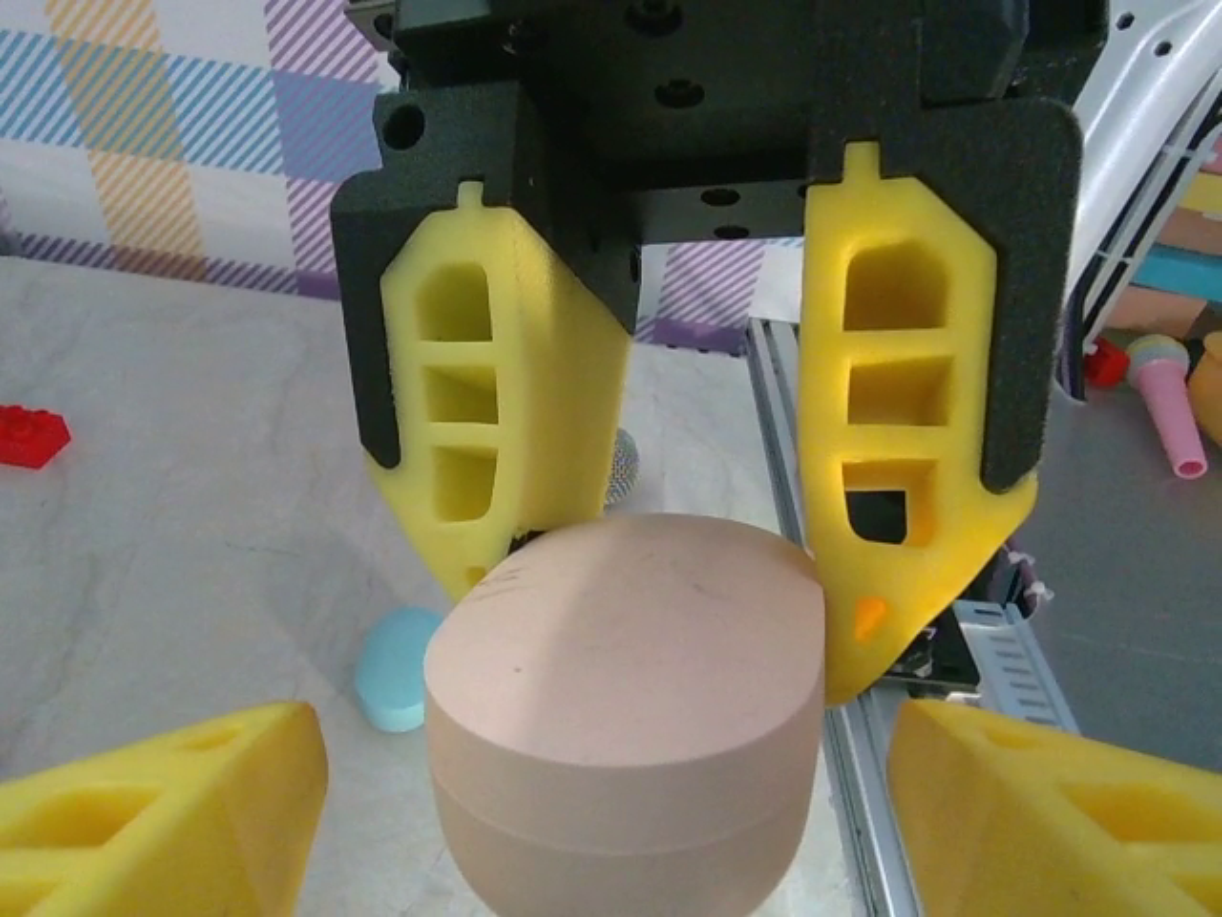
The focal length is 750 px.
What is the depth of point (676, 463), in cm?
53.4
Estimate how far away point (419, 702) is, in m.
0.337
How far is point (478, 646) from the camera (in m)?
0.074
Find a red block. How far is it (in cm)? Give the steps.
Pixel: (31, 434)
Edge pixels: (35, 411), (35, 469)
Size in the image = 469 - 411 = 58 px
Physical size ≈ 3.5 cm
Distance = focal length * physical size / size in the image = 750 * 3.5 / 58 = 45.3 cm
